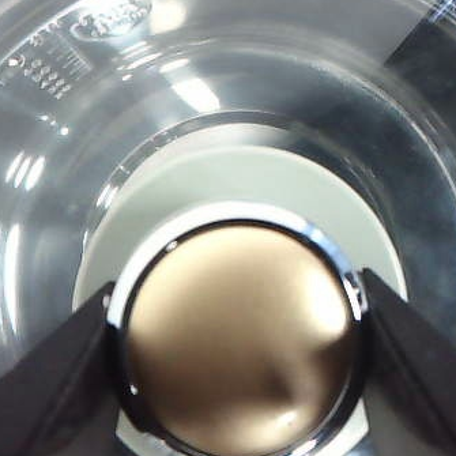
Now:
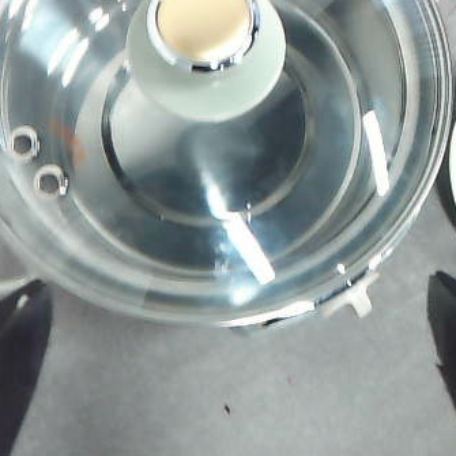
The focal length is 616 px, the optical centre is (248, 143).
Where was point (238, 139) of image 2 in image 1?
hidden
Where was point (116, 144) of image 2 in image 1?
hidden
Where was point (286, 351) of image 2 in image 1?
out of view
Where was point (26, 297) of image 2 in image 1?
on the gripper
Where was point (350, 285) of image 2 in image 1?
out of view
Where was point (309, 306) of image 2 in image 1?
out of view
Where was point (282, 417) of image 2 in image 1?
out of view
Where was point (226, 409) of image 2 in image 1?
out of view
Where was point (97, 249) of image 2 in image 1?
out of view
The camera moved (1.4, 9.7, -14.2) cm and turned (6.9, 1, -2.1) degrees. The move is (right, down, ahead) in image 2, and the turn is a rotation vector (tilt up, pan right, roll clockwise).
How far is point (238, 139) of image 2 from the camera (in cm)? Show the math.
Same point in image 1: hidden, so can't triangulate
Depth by eye ≈ 41.0 cm
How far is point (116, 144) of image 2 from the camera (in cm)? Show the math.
Same point in image 1: hidden, so can't triangulate
Depth by eye ≈ 39.1 cm
